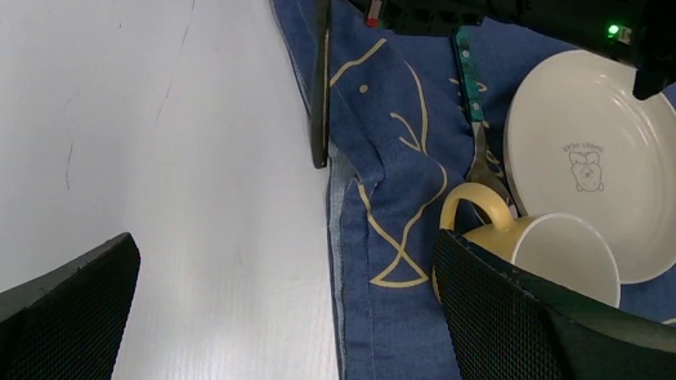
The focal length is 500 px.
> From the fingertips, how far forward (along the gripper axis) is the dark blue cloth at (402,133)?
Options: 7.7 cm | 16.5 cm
16.5 cm
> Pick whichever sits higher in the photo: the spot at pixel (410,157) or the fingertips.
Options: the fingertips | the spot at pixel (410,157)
the spot at pixel (410,157)
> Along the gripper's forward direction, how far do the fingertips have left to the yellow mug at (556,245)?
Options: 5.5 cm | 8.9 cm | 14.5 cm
8.9 cm
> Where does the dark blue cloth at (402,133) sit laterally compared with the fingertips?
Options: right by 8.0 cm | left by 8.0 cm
right by 8.0 cm
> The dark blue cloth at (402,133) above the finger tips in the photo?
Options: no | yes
yes
